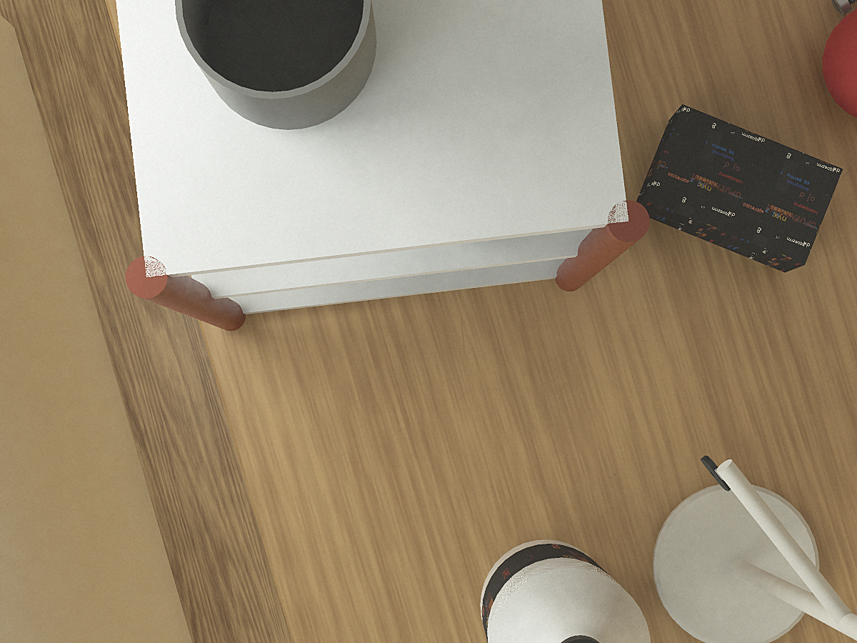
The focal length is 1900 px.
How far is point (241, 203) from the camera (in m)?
0.90
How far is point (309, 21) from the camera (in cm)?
90.4
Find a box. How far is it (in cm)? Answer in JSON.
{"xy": [738, 189], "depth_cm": 121.8}
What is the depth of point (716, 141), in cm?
122.0
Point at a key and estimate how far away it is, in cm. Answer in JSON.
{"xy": [713, 471], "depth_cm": 96.7}
